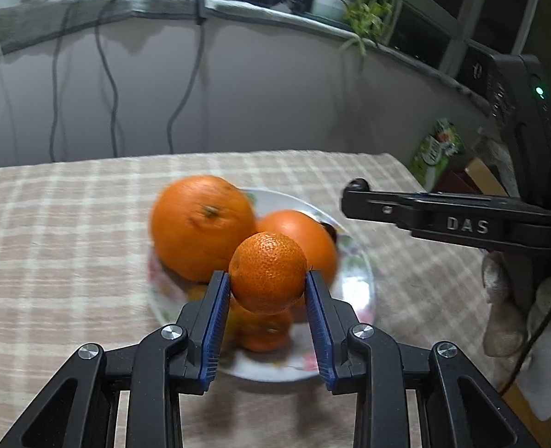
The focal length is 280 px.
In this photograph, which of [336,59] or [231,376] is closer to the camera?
[231,376]

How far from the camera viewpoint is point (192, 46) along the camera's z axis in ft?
1.289

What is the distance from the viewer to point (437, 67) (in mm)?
1536

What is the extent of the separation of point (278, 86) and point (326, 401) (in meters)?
0.524

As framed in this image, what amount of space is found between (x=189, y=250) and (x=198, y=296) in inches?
1.31

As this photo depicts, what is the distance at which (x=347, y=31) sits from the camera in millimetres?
473

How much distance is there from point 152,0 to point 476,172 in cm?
89.9

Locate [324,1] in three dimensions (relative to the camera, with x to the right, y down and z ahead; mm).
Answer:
(112, -485, 474)

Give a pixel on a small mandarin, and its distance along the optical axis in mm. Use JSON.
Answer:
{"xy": [268, 272], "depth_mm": 112}

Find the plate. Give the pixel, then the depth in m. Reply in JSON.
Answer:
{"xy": [358, 291], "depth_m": 0.223}

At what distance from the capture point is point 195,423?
14.1 centimetres

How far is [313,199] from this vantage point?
346 millimetres

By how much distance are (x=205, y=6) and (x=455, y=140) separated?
30.56 inches

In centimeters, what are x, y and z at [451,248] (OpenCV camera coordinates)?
(25.2, 3.9, 34.9)

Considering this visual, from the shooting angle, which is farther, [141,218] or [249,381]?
[141,218]

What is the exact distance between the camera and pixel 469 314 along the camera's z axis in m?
0.265

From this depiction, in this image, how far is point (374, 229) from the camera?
1.105 feet

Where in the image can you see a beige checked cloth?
(20, 245)

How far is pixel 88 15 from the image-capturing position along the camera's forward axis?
0.889 feet

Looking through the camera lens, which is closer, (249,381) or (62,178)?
(249,381)

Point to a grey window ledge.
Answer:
[89,14]
